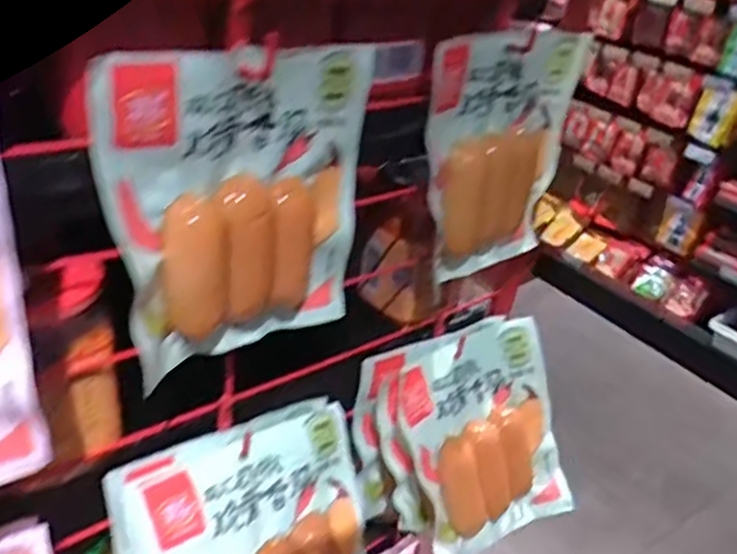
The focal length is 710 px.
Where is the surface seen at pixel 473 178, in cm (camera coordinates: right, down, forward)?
(6.0, -5.6, 40.6)

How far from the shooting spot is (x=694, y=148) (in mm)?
2444

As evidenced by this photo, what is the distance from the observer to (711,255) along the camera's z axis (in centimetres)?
248.1

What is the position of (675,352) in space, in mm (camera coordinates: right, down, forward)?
(1105, 270, 2560)

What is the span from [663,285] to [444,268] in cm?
254.1

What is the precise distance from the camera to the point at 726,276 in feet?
8.152

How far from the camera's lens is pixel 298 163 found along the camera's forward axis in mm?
335

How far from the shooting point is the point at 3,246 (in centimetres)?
23.7

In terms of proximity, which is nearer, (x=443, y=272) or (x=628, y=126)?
(x=443, y=272)

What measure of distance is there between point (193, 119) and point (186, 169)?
0.021m

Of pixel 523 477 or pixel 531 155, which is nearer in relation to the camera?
pixel 531 155

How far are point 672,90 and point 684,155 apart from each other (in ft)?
0.786

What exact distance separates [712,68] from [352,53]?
8.059 ft

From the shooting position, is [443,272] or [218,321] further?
[443,272]

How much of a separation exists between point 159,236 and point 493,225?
216 millimetres

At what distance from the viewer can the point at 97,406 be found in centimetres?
34.9

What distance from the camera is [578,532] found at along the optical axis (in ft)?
6.129

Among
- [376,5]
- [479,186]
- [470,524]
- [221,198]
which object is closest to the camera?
[221,198]

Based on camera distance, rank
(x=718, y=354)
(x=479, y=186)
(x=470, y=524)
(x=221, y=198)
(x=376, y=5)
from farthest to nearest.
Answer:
(x=718, y=354), (x=470, y=524), (x=479, y=186), (x=376, y=5), (x=221, y=198)

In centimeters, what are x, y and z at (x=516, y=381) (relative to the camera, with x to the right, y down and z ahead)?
(10.6, 7.5, 51.0)

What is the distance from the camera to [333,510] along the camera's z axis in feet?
1.387

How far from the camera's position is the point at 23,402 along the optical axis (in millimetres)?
252

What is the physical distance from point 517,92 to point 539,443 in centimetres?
25.4
